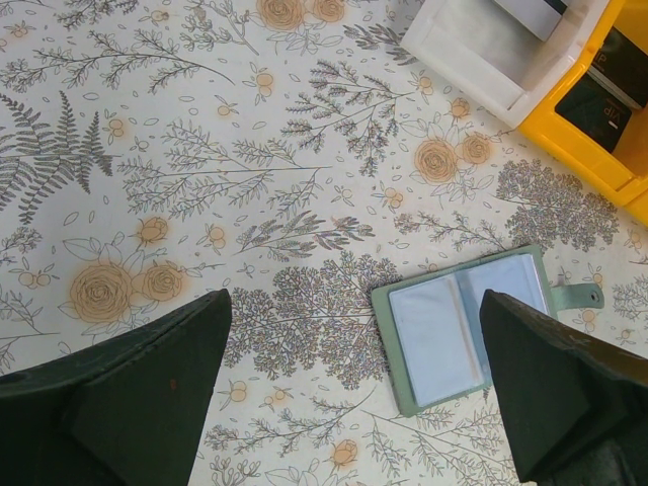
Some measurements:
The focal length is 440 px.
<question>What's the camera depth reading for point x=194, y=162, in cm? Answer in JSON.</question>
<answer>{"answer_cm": 34.1}</answer>
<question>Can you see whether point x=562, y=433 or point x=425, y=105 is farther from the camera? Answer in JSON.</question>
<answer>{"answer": "point x=425, y=105"}</answer>
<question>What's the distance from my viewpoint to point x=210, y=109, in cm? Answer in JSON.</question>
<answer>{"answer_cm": 34.9}</answer>
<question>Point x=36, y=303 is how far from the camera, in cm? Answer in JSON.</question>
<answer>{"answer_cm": 31.5}</answer>
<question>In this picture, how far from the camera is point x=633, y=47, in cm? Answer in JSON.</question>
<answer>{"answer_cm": 39.9}</answer>
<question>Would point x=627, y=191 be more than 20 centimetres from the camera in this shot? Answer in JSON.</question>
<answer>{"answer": true}</answer>
